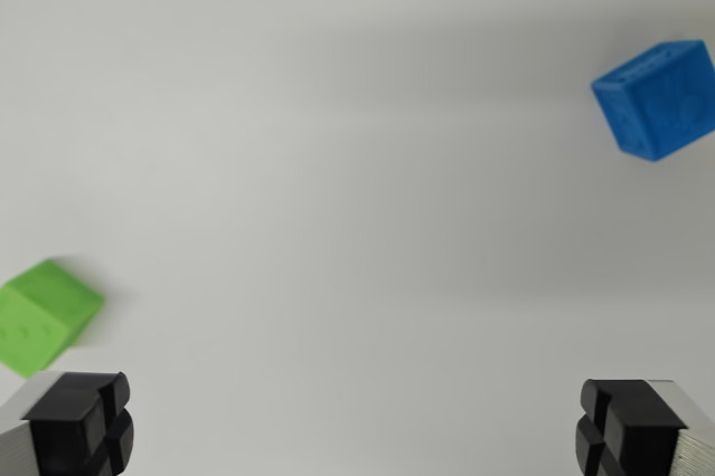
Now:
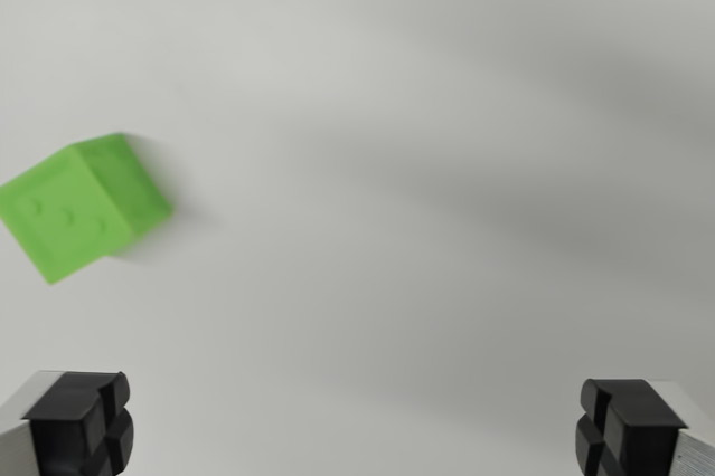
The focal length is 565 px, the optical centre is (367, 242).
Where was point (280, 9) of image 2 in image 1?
[118, 133]
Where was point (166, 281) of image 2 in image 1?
[123, 351]
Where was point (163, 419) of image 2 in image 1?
[165, 454]
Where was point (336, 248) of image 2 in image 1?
[232, 285]
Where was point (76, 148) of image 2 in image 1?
[11, 284]
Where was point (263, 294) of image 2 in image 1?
[195, 337]
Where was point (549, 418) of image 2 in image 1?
[449, 355]
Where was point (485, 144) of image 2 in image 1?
[303, 171]
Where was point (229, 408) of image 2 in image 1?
[208, 429]
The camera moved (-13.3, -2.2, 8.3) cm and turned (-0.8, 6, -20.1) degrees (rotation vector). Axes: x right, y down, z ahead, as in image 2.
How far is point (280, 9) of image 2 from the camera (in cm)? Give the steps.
Same point in image 1: (118, 133)
Lens distortion: small
Without the rotation = (118, 133) rotated by (0.8, -6, 20.1) degrees = (102, 25)
Parallax in x = 102 - 280 = -178 px
Pixels from centre = 102 - 367 = -265 px
Depth = (focal length · move right - pixels from centre · move ahead) / parallax = (565 · (-13.3) - (-265) · 8.3) / (-178) = (-7514.5 - (-2199.5)) / (-178) = -5315 / (-178) = 29.9 cm
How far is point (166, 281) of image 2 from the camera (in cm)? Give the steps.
Same point in image 1: (123, 351)
Lens distortion: small
Without the rotation = (123, 351) rotated by (0.8, -6, 20.1) degrees = (28, 243)
Parallax in x = 28 - 166 = -138 px
Pixels from centre = 28 - 367 = -339 px
Depth = (focal length · move right - pixels from centre · move ahead) / parallax = (565 · (-13.3) - (-339) · 8.3) / (-138) = (-7514.5 - (-2813.7)) / (-138) = -4700.8 / (-138) = 34.1 cm
